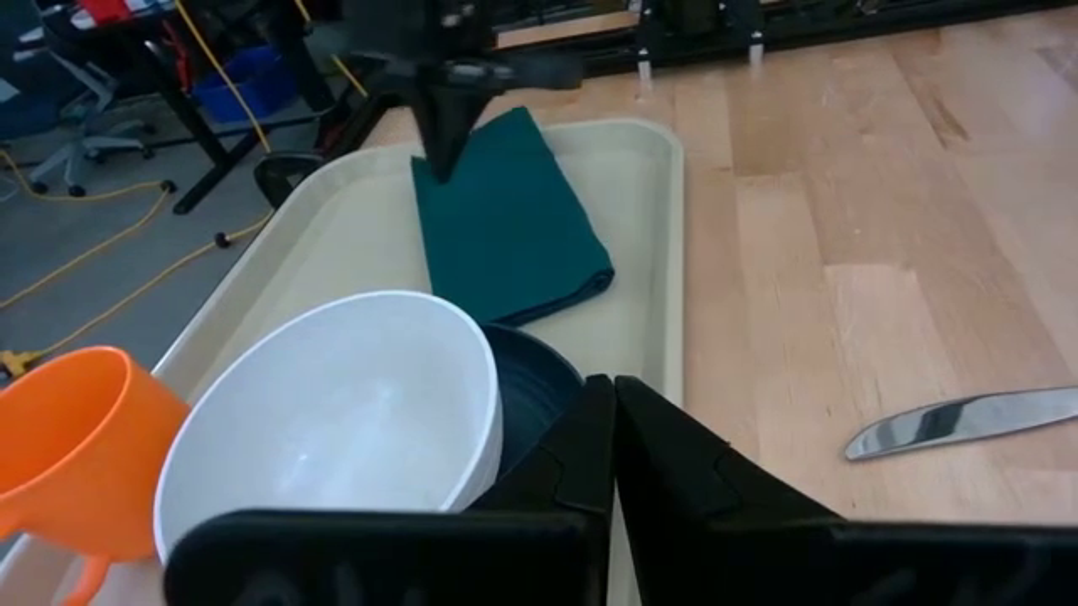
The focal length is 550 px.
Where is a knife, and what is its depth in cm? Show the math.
Location: (964, 419)
Edges: (957, 399), (965, 440)
Apparent span = √((965 - 957)² + (440 - 399)²) = 42 px
True span ≈ 2.0 cm
Depth = focal length · true span / apparent span = 550 · 2.0 / 42 = 26.2 cm
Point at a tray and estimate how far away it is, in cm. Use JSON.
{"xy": [334, 249], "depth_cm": 46.3}
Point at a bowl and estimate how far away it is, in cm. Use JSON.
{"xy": [346, 421], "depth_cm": 28.8}
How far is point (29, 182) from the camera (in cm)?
335.6
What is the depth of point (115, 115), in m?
3.663
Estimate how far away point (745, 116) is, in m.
0.462
